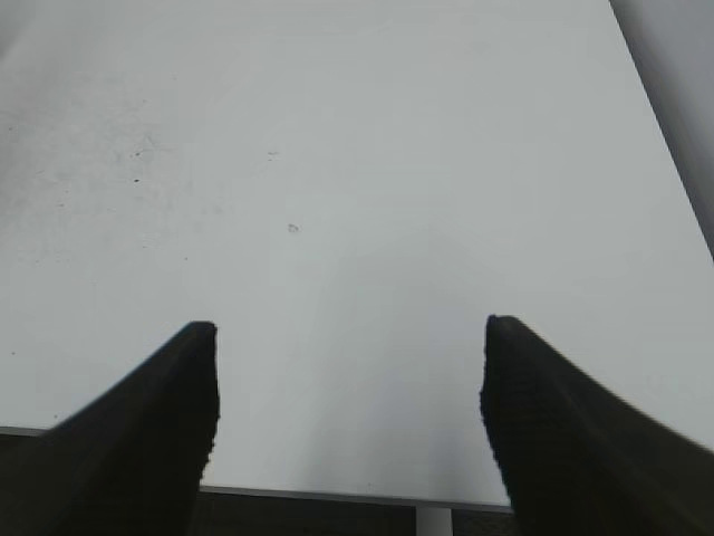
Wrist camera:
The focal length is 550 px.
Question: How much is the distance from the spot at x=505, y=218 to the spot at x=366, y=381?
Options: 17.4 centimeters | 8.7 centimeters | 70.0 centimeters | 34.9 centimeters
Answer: 17.4 centimeters

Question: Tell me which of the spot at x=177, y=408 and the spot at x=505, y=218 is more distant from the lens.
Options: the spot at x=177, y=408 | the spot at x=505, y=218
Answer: the spot at x=505, y=218

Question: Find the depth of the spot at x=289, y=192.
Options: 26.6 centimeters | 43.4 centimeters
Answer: 43.4 centimeters

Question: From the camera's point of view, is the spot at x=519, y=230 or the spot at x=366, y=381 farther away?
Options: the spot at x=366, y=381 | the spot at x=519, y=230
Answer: the spot at x=519, y=230

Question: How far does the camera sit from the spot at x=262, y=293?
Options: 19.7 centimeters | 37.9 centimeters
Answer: 37.9 centimeters

